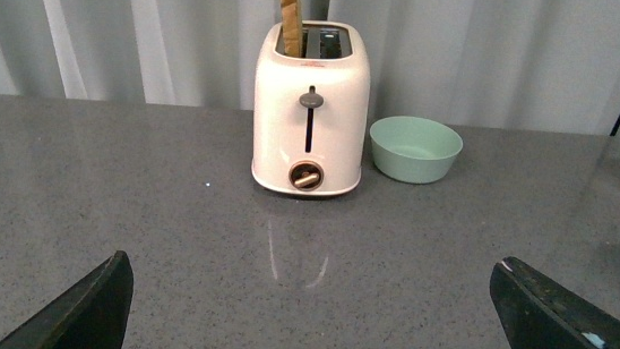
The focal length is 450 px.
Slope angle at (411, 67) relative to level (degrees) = 86
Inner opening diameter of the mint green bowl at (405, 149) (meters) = 0.124
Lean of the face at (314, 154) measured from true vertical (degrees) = 2
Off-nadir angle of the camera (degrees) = 59
